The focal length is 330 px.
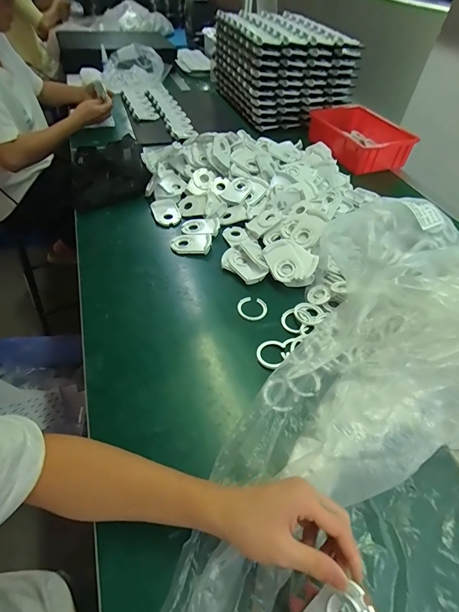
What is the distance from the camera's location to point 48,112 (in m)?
1.335

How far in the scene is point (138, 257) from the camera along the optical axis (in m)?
0.658

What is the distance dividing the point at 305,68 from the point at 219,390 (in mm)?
1098

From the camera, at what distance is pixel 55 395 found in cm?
124.6

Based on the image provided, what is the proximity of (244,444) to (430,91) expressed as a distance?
164.6 centimetres

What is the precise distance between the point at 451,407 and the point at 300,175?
0.625 metres

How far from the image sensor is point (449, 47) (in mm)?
1235

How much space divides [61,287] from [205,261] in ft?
4.102

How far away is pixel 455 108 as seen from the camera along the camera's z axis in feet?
4.589

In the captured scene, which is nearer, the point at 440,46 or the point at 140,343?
the point at 140,343

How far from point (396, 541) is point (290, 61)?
1227mm

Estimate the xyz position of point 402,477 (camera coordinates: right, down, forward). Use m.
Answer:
(0.189, 0.188, 0.359)

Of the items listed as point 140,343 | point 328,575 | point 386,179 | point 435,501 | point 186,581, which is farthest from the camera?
point 386,179

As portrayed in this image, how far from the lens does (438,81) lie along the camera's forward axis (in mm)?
1334

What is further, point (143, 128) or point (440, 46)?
point (440, 46)

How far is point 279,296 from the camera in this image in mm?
621

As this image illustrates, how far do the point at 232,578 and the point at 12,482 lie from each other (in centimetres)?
23.4

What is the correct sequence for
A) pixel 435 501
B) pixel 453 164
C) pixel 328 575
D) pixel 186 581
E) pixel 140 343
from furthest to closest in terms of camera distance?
1. pixel 453 164
2. pixel 140 343
3. pixel 435 501
4. pixel 186 581
5. pixel 328 575

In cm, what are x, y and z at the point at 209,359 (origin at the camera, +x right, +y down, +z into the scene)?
(-3.1, 8.3, 50.8)

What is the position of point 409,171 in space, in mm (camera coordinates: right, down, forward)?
(893, -670, 1630)

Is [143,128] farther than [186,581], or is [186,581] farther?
[143,128]

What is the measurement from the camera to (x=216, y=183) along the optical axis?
829mm

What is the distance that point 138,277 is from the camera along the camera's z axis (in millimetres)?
615
